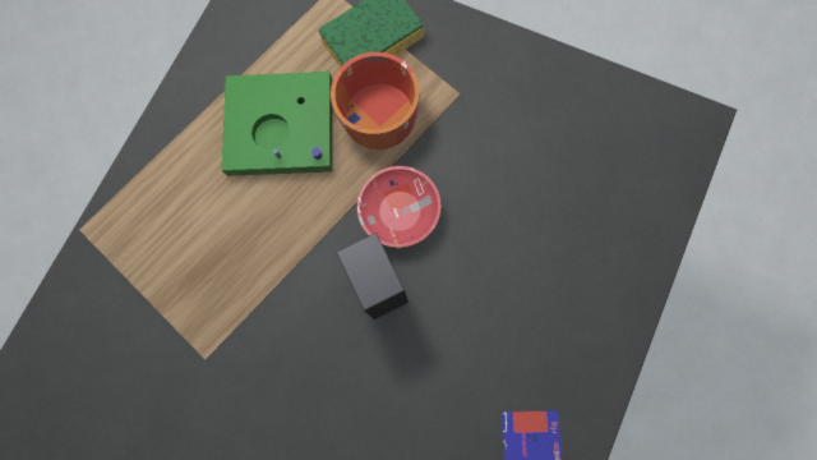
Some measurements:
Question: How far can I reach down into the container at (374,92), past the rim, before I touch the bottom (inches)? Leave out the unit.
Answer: 2.1

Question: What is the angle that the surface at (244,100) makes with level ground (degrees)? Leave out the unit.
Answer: 0

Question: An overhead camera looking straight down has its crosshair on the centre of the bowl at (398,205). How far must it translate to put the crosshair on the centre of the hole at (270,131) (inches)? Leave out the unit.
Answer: 6.4

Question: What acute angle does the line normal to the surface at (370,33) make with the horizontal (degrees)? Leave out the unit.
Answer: 90

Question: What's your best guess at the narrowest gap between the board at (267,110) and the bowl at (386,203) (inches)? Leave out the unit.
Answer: 1.7

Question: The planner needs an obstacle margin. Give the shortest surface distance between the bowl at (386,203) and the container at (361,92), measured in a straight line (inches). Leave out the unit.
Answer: 1.0

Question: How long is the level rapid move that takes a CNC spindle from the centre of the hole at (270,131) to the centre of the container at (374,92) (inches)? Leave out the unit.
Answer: 4.6

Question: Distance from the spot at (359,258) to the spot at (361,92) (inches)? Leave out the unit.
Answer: 8.8

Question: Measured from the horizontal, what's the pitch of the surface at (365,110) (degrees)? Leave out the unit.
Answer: 0

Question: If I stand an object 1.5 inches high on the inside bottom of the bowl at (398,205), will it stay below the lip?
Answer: No

